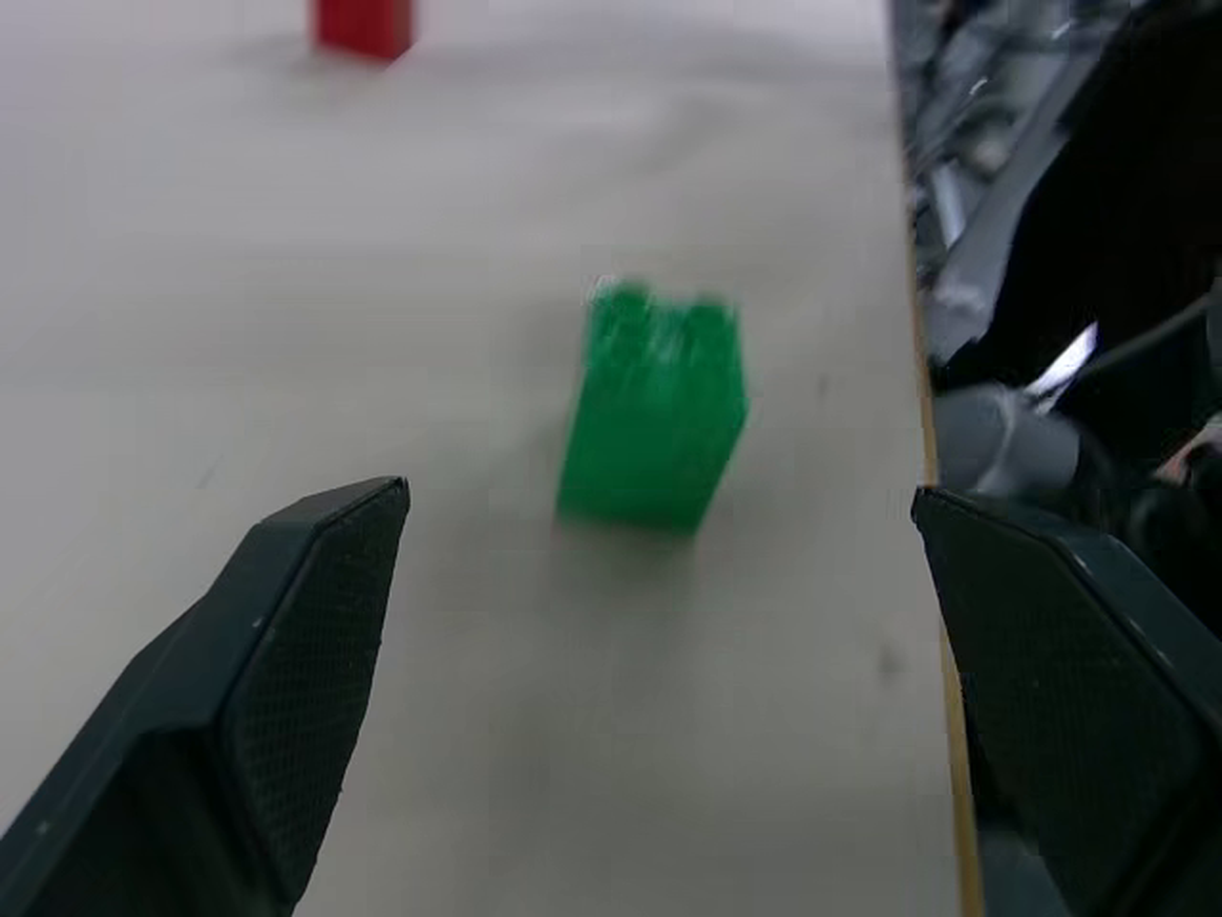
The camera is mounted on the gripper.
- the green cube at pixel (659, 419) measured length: 48 mm
